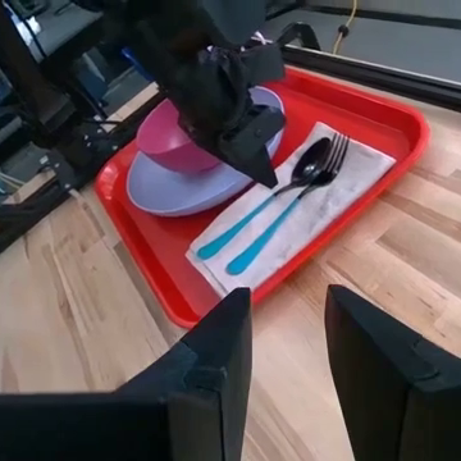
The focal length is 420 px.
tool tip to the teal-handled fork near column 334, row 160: 0.393 meters
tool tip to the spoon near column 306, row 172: 0.392 meters
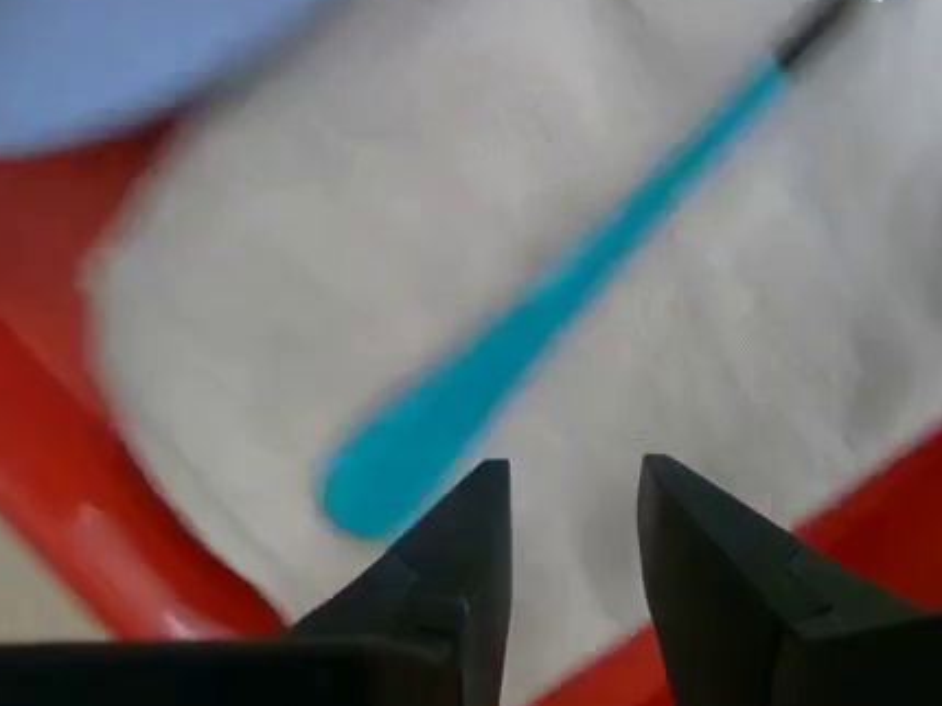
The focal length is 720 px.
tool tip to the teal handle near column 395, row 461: 0.043 meters
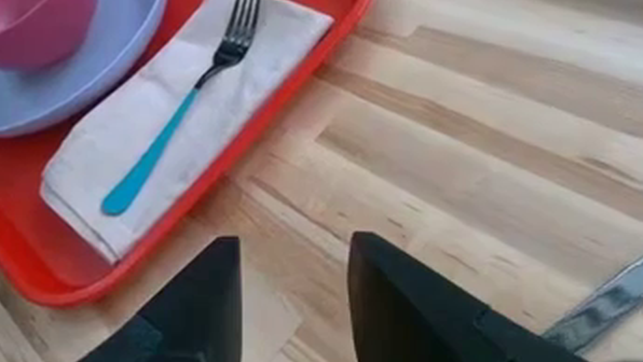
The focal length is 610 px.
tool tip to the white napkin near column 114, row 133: 0.370 meters
